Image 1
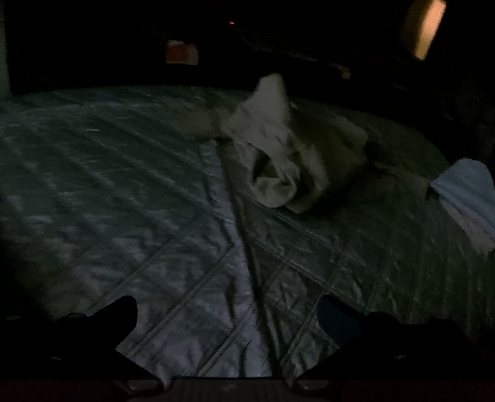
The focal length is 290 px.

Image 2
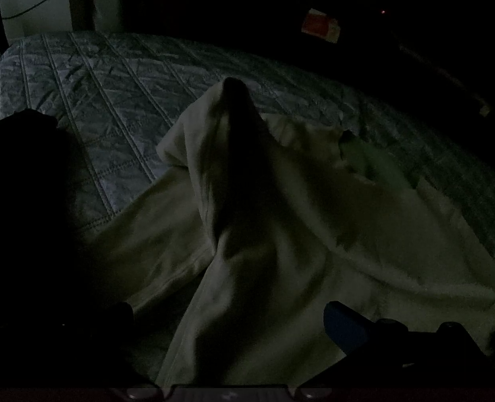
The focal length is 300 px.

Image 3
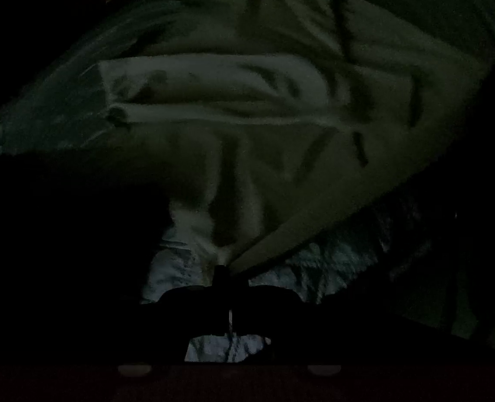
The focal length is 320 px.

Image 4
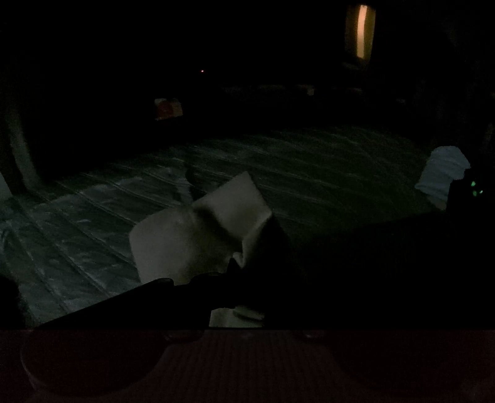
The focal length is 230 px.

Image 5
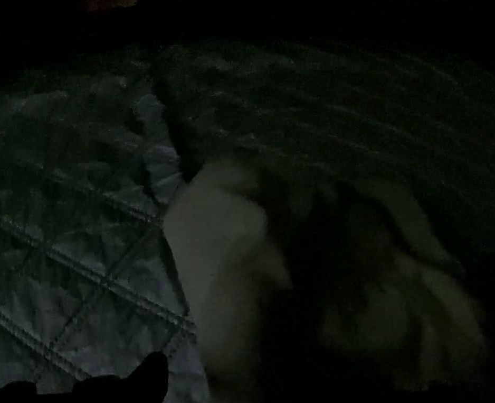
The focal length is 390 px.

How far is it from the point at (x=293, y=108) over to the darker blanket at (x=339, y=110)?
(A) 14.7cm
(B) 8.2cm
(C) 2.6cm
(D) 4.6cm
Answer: D
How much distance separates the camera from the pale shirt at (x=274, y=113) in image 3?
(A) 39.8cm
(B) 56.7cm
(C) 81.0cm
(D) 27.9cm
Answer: D
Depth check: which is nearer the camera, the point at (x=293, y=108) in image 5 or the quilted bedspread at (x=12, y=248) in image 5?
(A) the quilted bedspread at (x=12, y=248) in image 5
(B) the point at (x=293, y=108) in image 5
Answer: A
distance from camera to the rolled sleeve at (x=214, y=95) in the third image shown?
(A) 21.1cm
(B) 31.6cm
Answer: B
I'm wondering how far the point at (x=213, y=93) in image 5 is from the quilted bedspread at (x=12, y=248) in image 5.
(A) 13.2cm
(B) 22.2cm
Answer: B
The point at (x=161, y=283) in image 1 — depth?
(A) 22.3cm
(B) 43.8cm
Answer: A
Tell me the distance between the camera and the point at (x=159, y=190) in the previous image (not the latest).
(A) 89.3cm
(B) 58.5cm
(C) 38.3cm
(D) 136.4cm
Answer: C
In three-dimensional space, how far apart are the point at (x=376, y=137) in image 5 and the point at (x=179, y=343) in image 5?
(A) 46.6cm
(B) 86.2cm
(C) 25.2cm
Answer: C
